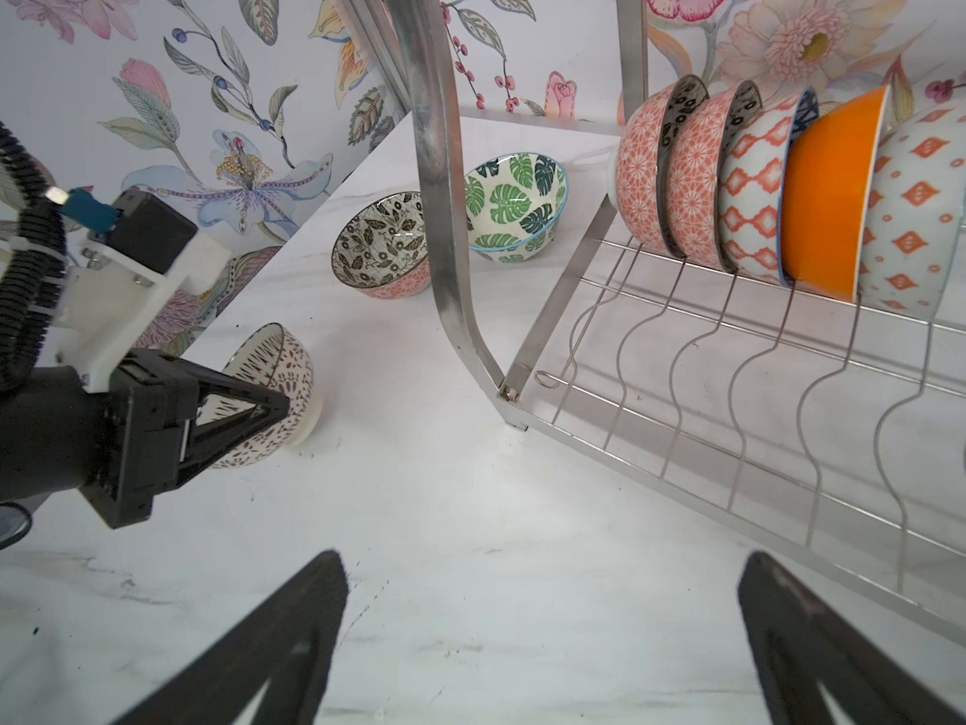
The black-and-white floral bowl seen at (383, 252) is, relative to the gripper in this image, on the left.
The vertical direction in the image that takes the gripper away from the green leaf bowl seen at (515, 204) is down.
The displacement taking the black-and-white floral bowl seen at (383, 252) to the green leaf bowl seen at (515, 204), expressed in the camera's left/right, up/down and forward/back, is 14.4 cm right, 4.7 cm up and 0.2 cm back.
